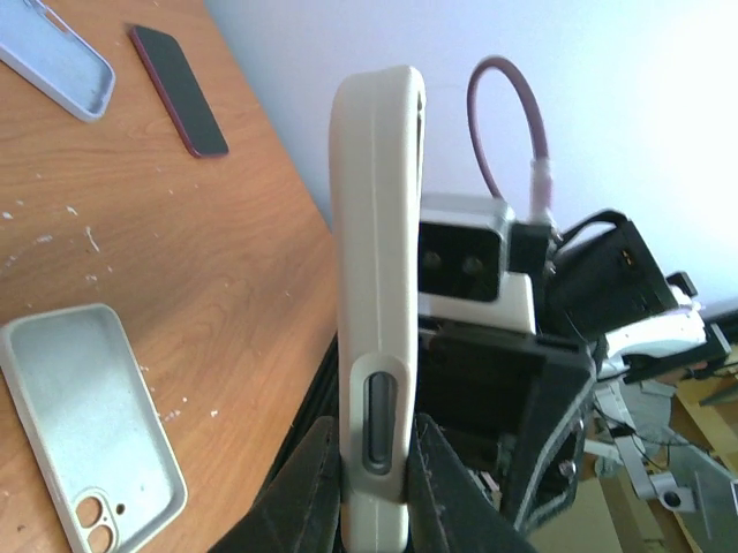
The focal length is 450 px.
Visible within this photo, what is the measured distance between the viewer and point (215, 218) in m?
0.478

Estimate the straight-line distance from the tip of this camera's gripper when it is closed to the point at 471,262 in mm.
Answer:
111

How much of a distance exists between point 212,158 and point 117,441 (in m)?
0.336

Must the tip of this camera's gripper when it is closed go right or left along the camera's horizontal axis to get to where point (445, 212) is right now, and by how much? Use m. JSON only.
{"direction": "right", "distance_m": 0.031}

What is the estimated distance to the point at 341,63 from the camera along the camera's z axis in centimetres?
69.0

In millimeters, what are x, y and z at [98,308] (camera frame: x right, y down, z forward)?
(-181, 21, 303)

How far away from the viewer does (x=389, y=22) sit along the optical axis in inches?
25.92

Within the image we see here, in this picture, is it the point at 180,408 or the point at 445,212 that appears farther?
the point at 180,408

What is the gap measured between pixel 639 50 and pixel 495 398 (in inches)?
25.02

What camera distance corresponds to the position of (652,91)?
2.054 ft

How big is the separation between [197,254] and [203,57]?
1.022 feet

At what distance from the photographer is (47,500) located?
0.795 feet

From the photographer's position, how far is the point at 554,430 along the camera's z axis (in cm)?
16.3

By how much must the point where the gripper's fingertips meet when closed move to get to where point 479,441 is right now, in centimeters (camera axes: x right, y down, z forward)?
(5.0, 3.9, 10.6)

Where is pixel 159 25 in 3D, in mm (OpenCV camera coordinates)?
(-239, -294, 520)

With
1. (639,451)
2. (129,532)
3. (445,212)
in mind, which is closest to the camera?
(445,212)

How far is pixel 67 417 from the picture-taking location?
26.3cm

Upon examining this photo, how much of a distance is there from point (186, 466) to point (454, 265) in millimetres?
260

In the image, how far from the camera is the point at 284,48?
69.5cm

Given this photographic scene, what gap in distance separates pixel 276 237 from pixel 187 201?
0.148 meters

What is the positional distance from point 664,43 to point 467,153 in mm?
292

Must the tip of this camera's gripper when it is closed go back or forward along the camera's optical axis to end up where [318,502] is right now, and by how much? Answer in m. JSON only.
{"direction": "back", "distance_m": 0.034}

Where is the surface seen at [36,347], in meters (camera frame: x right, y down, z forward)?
(-0.193, 0.041, 0.261)

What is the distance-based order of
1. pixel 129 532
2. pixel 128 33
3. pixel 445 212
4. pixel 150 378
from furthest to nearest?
1. pixel 128 33
2. pixel 150 378
3. pixel 129 532
4. pixel 445 212

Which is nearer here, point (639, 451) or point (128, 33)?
point (128, 33)

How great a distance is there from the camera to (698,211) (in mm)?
674

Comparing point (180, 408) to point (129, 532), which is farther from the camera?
point (180, 408)
